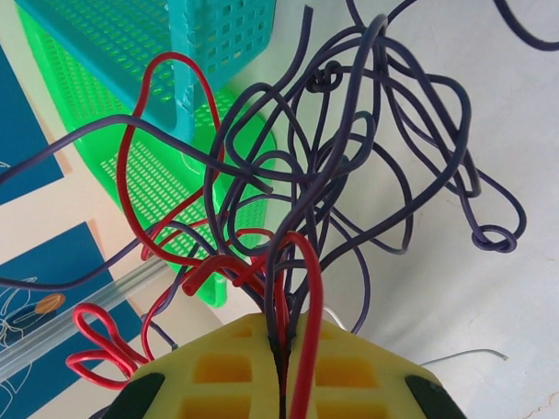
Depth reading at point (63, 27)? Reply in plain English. Depth: 30.8 cm.
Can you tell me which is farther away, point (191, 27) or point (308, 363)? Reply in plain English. Point (191, 27).
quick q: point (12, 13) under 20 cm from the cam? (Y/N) N
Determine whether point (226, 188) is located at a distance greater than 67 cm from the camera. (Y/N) N
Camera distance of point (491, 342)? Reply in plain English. Depth: 27.2 cm.
